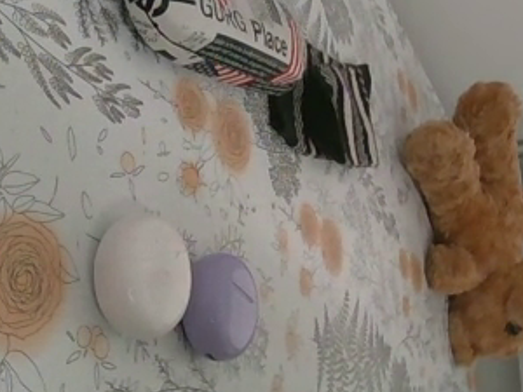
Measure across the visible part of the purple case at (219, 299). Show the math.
Physical span ≈ 4.8 cm
Opposite edges: (219, 253), (219, 359)
Span in the image = 359 - 253 = 106 px
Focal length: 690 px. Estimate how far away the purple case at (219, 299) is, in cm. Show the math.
Depth = focal length · physical span / span in the image = 690 · 4.8 / 106 = 31.2 cm
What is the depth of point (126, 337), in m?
0.278
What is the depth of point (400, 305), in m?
0.604
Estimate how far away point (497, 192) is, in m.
0.717
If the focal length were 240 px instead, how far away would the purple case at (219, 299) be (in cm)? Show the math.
Depth = focal length · physical span / span in the image = 240 · 4.8 / 106 = 10.9 cm
